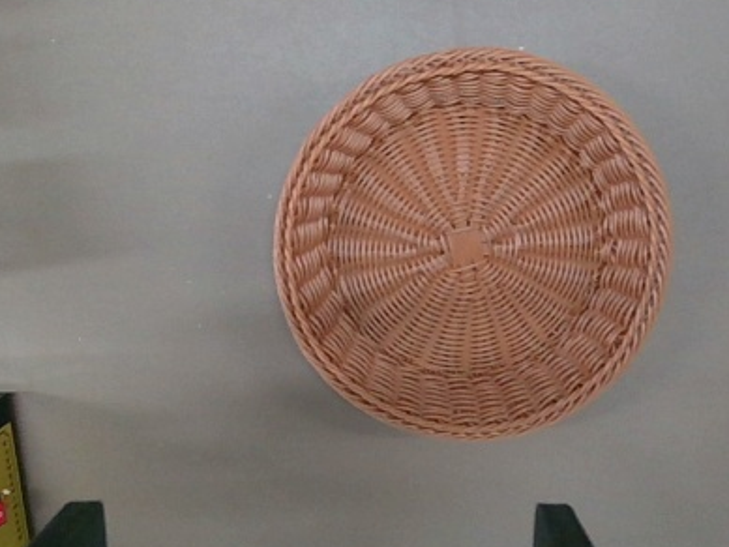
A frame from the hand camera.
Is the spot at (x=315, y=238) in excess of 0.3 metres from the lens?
Yes.
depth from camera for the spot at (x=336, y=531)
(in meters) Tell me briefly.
Estimated at 0.642 metres.
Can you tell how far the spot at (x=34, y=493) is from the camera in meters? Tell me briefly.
That's 0.650 metres.
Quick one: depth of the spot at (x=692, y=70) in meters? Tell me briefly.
Depth: 0.557 metres.
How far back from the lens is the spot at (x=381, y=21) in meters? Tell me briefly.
Depth: 0.563 metres.
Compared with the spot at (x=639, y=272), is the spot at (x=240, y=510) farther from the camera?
Yes.
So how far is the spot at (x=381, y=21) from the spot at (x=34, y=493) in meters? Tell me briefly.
I'd say 0.505 metres.
